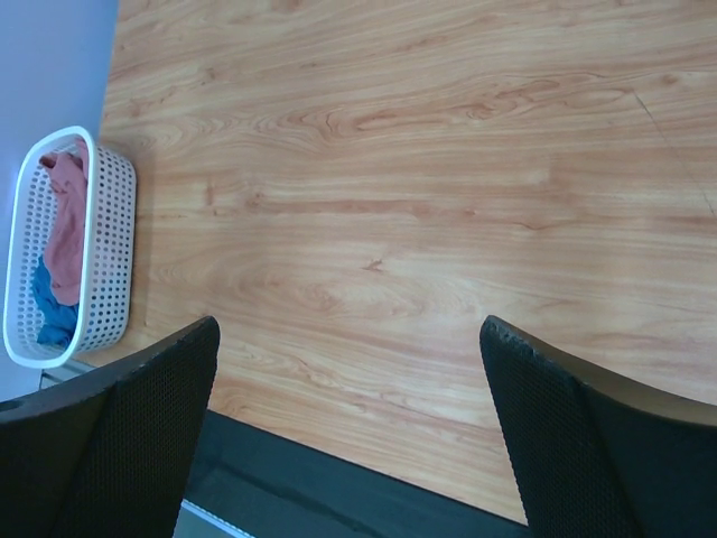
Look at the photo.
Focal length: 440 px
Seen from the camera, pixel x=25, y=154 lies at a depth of seventy-three centimetres.
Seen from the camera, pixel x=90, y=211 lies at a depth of sixty centimetres.
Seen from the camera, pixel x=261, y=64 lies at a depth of fifty-eight centimetres.
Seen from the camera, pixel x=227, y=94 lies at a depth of sixty-one centimetres.
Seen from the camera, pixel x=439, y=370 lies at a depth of forty-one centimetres.
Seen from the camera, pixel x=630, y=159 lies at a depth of thirty-four centimetres.
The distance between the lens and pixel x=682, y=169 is thirty-two centimetres.
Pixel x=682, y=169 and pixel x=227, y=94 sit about fifty-four centimetres from each other.
